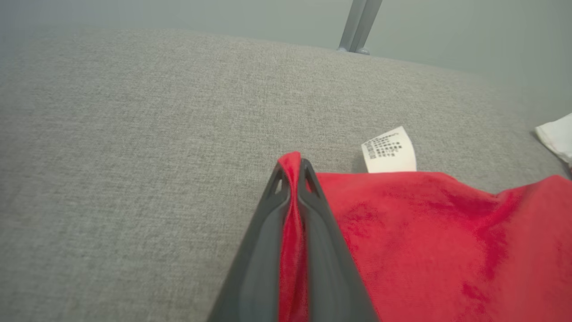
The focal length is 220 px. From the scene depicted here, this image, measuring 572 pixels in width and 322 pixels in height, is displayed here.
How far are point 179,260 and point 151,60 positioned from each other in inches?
7.04

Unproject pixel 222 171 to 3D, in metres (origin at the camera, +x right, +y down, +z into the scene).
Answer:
(-0.037, 0.011, 0.126)

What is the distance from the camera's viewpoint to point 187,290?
3.48 inches

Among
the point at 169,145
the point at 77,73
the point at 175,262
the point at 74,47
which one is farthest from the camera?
the point at 74,47

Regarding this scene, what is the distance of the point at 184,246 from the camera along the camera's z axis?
0.322ft

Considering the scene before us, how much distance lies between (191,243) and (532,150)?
0.898 feet

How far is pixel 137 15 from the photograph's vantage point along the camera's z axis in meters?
0.496

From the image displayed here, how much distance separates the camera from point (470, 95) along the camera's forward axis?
0.236 metres

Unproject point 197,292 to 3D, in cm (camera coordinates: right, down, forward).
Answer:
(-3.7, 5.8, 8.8)

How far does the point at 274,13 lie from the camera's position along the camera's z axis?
1.673 ft

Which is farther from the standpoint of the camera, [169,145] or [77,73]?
[77,73]

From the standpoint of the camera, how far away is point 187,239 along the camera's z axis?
100 mm

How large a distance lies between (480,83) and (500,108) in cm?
6.5

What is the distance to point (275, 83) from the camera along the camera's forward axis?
0.631 feet

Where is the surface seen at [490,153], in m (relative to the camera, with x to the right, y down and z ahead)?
(0.162, 0.001, 0.168)

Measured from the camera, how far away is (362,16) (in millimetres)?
530

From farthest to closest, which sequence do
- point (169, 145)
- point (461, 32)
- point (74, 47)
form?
point (461, 32), point (74, 47), point (169, 145)

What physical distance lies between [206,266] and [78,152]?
10.3cm

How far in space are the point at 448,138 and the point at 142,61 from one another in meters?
0.268

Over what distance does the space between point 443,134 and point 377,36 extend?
1.643 ft

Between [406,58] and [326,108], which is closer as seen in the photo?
[326,108]

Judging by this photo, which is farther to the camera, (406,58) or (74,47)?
(406,58)

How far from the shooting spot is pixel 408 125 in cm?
17.7
